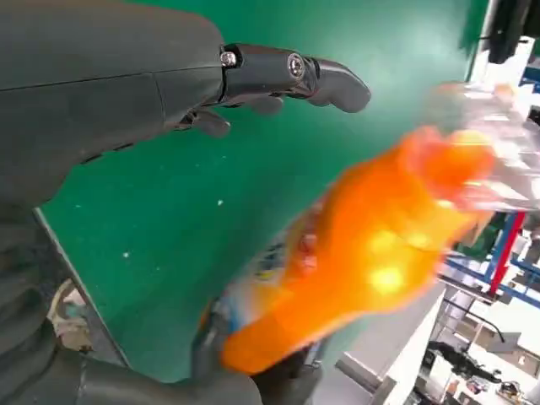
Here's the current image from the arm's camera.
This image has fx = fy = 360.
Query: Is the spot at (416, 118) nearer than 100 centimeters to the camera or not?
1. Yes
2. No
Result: 1
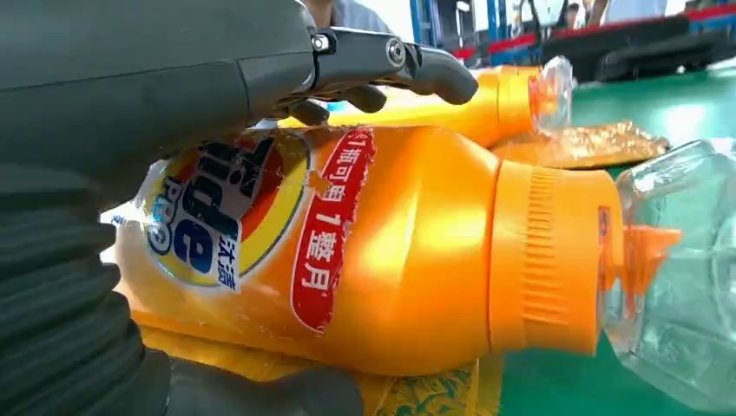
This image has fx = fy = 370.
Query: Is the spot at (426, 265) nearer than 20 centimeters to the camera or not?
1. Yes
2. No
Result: 1
